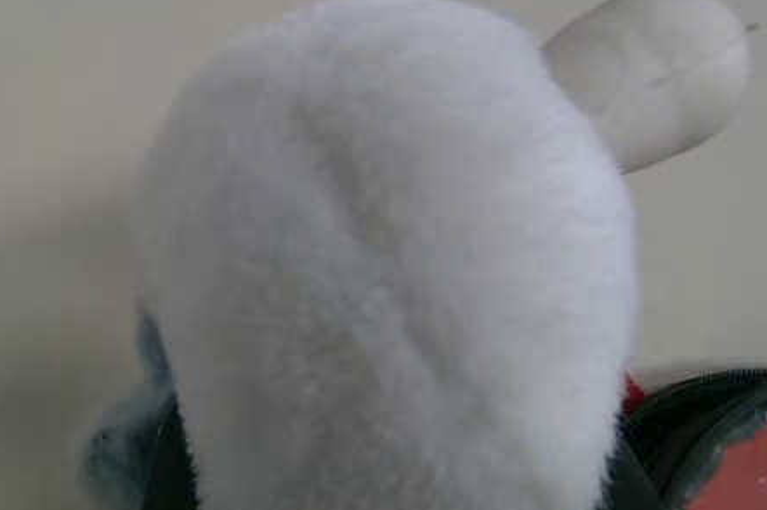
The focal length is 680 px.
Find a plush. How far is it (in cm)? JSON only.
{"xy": [384, 215], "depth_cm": 7.1}
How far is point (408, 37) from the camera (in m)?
0.079
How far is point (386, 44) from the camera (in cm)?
7.9
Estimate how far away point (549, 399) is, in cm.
6.5
